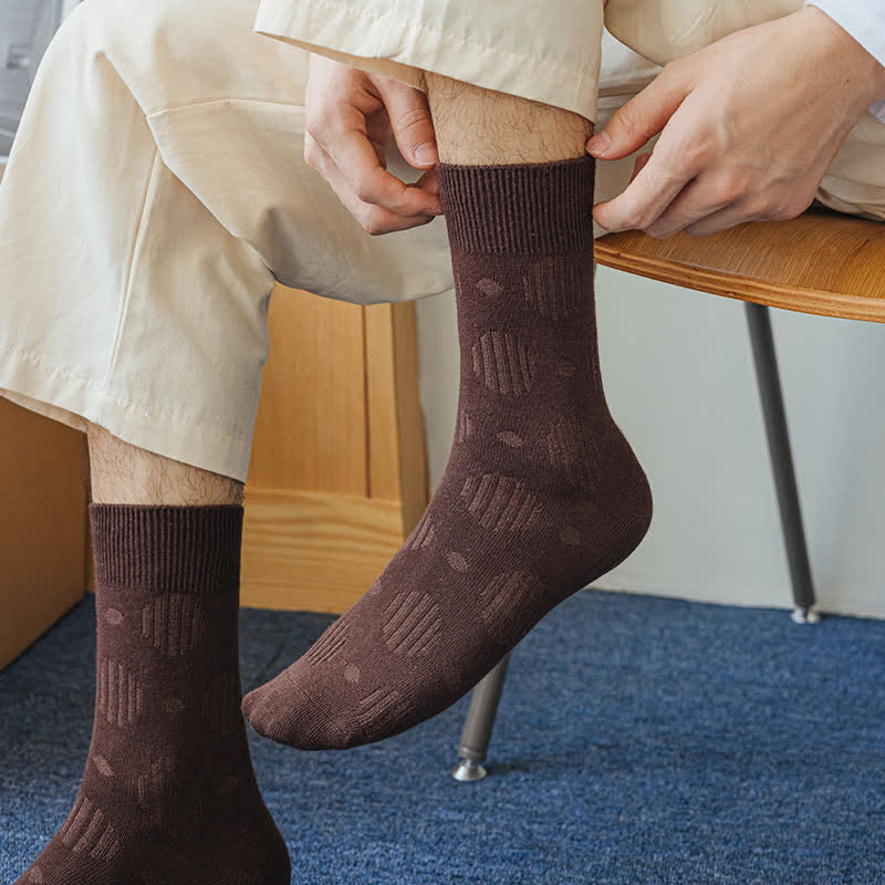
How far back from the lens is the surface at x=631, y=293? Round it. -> 186 centimeters
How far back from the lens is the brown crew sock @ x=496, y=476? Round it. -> 94 centimeters
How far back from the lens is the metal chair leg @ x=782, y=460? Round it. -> 165 centimeters
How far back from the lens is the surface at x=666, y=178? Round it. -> 91 centimeters
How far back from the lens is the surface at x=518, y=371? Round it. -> 92 centimeters
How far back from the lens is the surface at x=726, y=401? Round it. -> 186 centimeters
